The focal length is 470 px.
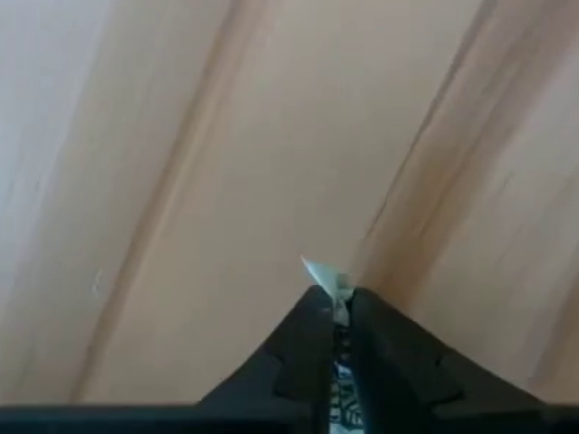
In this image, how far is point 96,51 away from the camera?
12.4cm

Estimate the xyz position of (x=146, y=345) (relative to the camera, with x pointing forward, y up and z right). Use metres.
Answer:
(0.130, -0.036, -0.040)

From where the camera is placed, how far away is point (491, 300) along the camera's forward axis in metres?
0.108

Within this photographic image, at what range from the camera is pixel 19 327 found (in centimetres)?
13.9

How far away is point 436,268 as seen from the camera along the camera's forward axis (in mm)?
110

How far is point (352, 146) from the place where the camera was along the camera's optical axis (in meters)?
0.112

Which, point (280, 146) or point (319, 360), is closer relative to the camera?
point (319, 360)

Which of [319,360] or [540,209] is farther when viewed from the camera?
[540,209]

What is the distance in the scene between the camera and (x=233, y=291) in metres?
0.123

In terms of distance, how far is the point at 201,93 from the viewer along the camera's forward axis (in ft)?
0.391

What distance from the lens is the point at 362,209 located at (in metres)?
0.113

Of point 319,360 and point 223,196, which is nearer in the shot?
point 319,360

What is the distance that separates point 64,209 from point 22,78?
0.038 m

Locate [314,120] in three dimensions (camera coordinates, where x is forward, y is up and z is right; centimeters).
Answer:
(11.3, 2.3, 0.6)

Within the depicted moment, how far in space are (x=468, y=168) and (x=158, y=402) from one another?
0.339 ft

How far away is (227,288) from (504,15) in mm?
91

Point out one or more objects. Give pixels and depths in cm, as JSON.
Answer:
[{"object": "packet", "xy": [327, 278], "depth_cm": 11.4}]

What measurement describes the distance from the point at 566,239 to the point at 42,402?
15.0 centimetres
